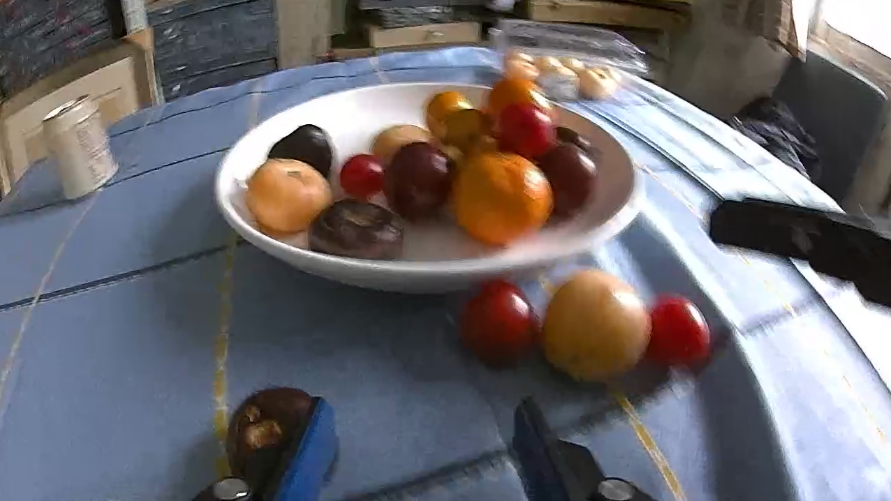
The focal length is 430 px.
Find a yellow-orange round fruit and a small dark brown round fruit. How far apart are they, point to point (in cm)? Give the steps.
Yellow-orange round fruit: pixel (502, 195), depth ≈ 19.0 cm
Small dark brown round fruit: pixel (421, 174), depth ≈ 21.0 cm
Offset across the image ≈ 4.0 cm
Depth offset = 21.0 − 19.0 = 2.0 cm
Straight-line distance = √(offset across the image² + depth offset²) = √(4.0² + 2.0²) = 4.5 cm
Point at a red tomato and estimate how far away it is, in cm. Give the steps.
Position in the image: (498, 318)
Edges: (472, 297), (527, 352)
Size in the image = √((527 − 472)² + (352 − 297)²) = 78 px
True size ≈ 3.0 cm
Depth = focal length × true size / size in the image = 430 × 3.0 / 78 = 16.5 cm
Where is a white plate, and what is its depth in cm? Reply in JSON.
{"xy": [359, 111], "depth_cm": 32.7}
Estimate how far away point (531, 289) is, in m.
0.206
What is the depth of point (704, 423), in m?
0.147
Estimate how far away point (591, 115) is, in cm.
39.1
